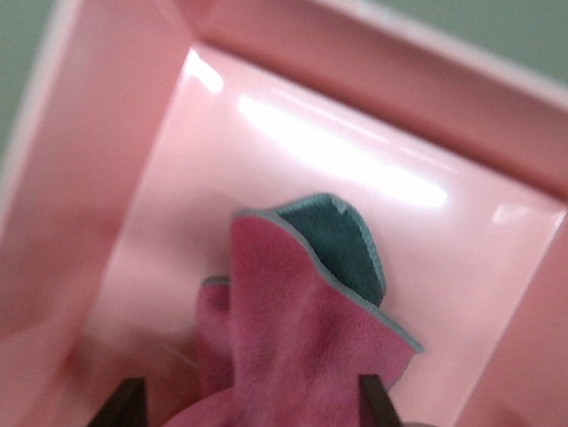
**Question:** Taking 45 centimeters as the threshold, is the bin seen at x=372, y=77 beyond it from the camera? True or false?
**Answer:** false

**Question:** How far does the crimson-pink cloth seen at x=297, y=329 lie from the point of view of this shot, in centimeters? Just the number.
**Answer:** 21.8

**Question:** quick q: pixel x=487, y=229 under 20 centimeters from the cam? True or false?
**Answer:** false

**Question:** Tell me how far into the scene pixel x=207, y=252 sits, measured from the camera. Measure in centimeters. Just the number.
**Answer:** 24.0

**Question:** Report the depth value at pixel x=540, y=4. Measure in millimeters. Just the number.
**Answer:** 230

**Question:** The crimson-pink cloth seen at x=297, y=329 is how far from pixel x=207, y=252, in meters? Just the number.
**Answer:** 0.064

